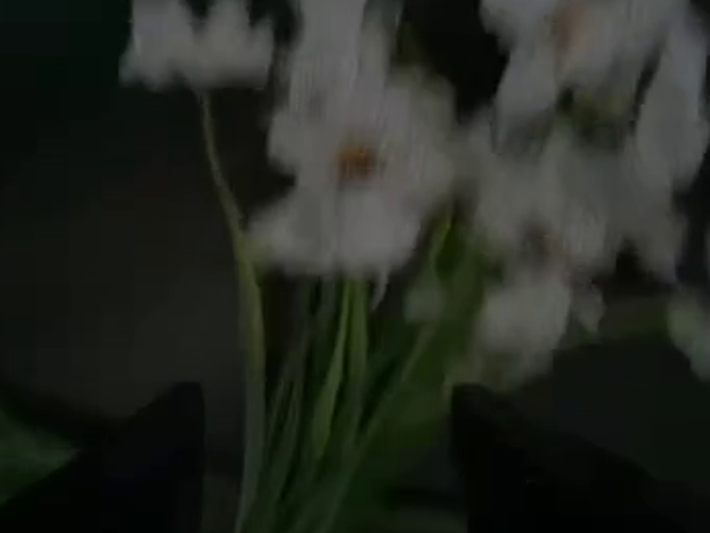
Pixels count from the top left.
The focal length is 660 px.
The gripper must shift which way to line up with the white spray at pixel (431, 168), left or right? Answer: From what I can see, right.
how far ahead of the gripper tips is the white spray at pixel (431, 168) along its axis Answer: Roughly 8.3 cm.
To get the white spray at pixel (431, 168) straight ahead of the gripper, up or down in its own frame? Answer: Move up.
